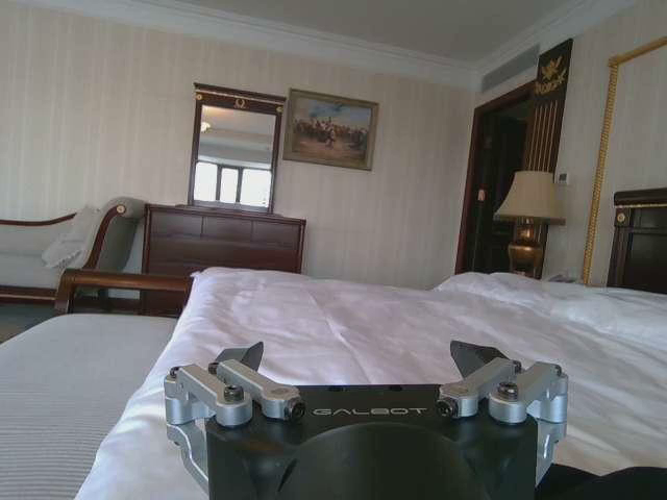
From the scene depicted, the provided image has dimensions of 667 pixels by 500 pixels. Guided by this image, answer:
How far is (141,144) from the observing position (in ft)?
10.84

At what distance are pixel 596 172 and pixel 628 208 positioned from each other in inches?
15.13

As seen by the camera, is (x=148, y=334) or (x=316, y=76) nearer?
(x=148, y=334)

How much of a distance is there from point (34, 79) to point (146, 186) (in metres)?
1.11

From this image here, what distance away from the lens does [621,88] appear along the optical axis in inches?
92.18

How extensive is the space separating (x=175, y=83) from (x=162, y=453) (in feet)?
11.65

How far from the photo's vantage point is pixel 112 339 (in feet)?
3.90

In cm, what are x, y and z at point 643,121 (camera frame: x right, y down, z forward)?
(165.5, -72.6, 219.6)

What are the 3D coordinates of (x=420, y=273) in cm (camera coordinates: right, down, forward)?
(80.7, 16.6, 392.4)

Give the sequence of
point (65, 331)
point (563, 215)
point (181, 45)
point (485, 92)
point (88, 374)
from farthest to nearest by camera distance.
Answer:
point (485, 92) → point (181, 45) → point (563, 215) → point (65, 331) → point (88, 374)

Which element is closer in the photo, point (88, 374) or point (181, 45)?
point (88, 374)

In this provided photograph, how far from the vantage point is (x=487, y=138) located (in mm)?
3794

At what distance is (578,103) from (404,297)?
2176mm

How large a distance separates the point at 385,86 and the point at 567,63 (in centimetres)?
148.6

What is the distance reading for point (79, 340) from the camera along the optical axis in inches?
45.18

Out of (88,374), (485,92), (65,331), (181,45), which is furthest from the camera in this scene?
(485,92)

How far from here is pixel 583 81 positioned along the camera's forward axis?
261.9 cm

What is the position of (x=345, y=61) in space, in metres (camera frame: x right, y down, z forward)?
(0.085, -1.710, 3.606)

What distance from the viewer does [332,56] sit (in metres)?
3.58

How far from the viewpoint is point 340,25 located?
332.8 cm

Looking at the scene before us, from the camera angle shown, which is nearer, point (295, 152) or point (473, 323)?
point (473, 323)

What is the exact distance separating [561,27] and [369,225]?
2.05 meters

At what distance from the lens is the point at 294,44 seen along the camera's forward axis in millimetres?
3494
